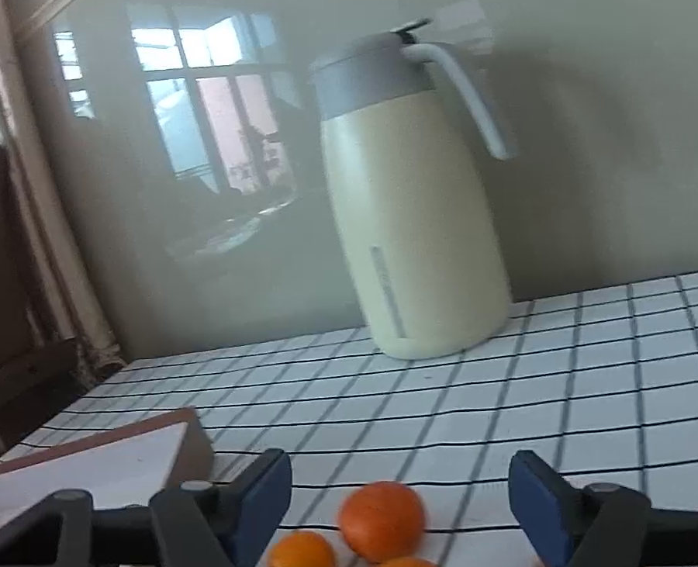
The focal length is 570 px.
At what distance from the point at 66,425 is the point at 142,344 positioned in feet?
0.759

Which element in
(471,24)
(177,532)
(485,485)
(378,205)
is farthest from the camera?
(471,24)

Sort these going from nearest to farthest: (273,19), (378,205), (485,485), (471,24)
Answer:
(485,485) < (378,205) < (471,24) < (273,19)

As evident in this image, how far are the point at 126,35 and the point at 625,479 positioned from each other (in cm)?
74.2

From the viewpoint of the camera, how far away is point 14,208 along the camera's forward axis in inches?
30.24

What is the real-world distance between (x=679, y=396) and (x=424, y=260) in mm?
223

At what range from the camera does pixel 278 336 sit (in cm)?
71.4

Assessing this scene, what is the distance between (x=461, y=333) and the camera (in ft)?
1.530

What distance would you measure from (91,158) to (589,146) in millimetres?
649

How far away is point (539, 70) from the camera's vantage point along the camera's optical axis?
498mm

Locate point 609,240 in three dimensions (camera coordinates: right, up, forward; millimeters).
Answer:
(247, 45, 515)

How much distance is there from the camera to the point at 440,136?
17.63 inches

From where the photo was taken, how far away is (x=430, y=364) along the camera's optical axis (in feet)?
1.542

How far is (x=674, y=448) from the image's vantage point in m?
0.258

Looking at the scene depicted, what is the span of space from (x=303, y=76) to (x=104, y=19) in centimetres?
33.3

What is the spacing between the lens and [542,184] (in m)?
0.528

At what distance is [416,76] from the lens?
0.443 m

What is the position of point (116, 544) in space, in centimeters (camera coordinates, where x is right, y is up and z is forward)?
(-3.9, -4.2, 8.3)

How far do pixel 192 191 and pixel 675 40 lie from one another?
56.7 centimetres

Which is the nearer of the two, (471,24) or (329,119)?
(329,119)

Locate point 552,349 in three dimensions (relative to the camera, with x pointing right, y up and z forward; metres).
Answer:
(0.154, -0.049, 0.421)

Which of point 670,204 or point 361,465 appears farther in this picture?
point 670,204

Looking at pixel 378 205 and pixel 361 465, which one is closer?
pixel 361 465
